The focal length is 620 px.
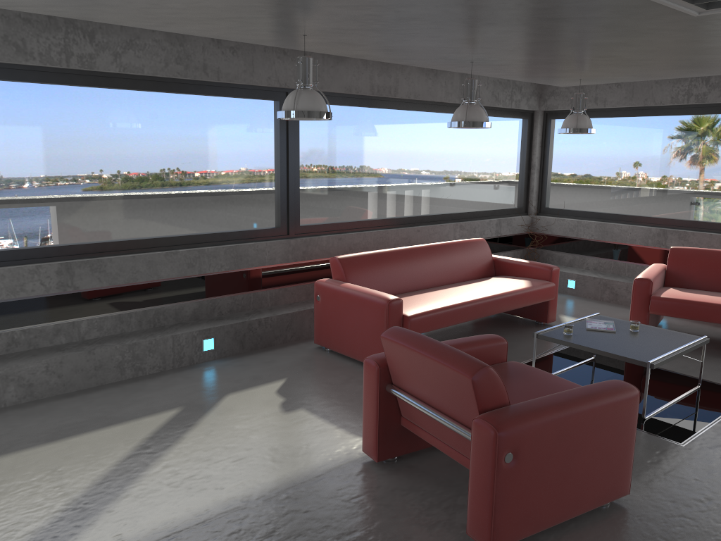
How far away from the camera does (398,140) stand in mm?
7356

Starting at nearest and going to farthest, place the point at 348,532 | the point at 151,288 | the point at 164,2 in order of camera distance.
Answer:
1. the point at 348,532
2. the point at 164,2
3. the point at 151,288

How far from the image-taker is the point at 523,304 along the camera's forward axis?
248 inches

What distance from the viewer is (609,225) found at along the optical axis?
8270 millimetres

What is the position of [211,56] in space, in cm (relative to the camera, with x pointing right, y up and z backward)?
(-132, 189, -552)

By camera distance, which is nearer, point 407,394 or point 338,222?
point 407,394

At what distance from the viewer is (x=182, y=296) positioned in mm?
5683

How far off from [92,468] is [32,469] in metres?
0.35

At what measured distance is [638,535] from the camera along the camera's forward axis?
3.12 m

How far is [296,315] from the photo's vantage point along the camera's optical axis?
6171mm

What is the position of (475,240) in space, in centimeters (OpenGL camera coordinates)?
(133, 34, -719)

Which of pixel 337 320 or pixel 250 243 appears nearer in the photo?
pixel 337 320

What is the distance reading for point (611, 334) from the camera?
16.7ft

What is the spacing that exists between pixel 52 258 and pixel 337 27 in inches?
114

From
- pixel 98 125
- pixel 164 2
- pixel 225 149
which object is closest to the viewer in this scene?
pixel 164 2

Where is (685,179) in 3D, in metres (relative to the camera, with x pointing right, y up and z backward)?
(3.99, 1.11, -7.66)

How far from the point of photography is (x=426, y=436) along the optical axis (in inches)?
140

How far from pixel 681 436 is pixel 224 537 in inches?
121

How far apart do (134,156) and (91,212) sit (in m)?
0.60

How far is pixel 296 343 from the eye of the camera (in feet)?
20.1

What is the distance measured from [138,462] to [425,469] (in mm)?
1734

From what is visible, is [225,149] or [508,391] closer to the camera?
[508,391]

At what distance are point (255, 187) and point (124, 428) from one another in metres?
2.78
